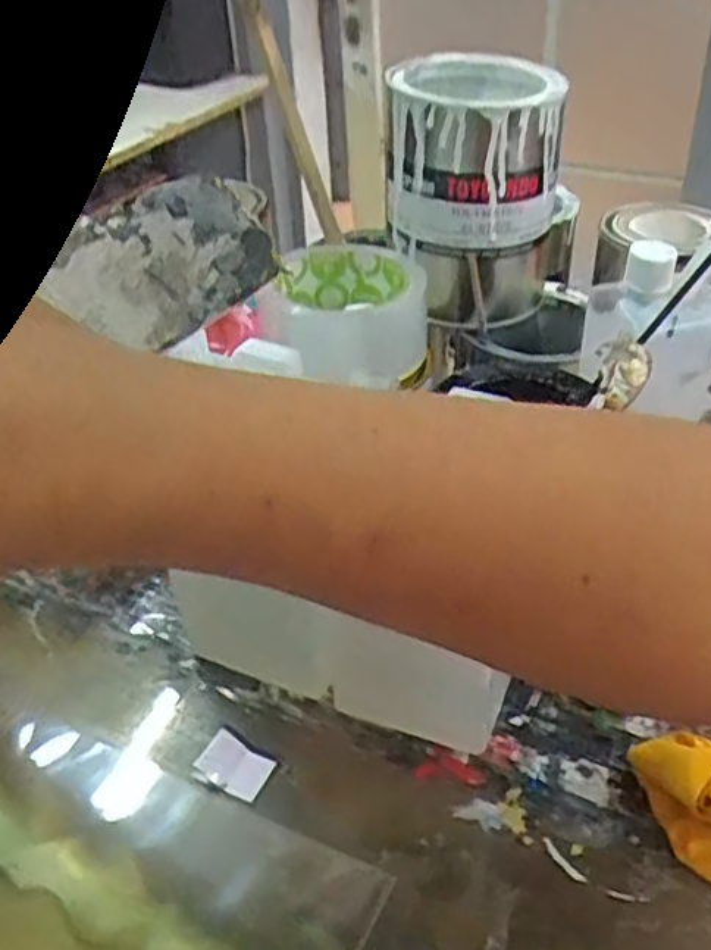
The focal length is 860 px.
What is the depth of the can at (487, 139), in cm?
53.5
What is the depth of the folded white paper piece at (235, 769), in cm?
47.9
